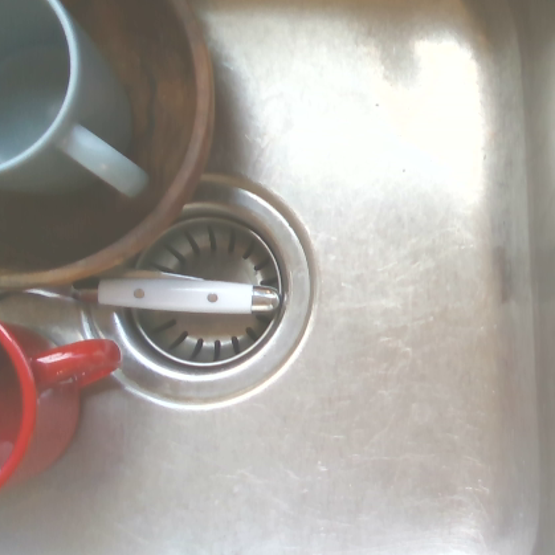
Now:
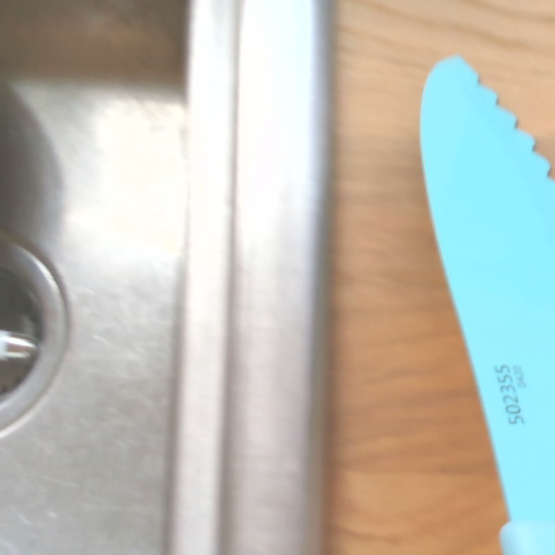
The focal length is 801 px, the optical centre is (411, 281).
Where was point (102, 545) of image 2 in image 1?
[375, 497]
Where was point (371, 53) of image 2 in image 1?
out of view
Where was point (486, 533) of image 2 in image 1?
out of view
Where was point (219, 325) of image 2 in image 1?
out of view
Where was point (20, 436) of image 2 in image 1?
[277, 391]
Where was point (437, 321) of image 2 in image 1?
out of view
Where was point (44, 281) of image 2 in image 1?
[281, 228]
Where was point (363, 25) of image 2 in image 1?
out of view
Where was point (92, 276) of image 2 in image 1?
[333, 221]
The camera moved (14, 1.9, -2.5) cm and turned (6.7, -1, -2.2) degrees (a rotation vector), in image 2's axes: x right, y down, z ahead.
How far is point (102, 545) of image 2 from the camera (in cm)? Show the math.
Same point in image 1: (375, 497)
Lens distortion: small
Corrected for the turn = (375, 497) rotated by (-6.7, 1, 2.2) degrees = (377, 600)
Shift in x = 377 - 102 = 275 px
Pixels from centre = 377 - 411 = -34 px
Depth = (focal length * move right - pixels from centre * move ahead) / shift = (801 * 14 - (-34) * (-2.5)) / 275 = (11214 - 85) / 275 = 11129 / 275 = 40.5 cm
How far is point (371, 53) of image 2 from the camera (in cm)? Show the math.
Same point in image 1: out of view, so can't triangulate
Depth by eye ≈ 24.9 cm
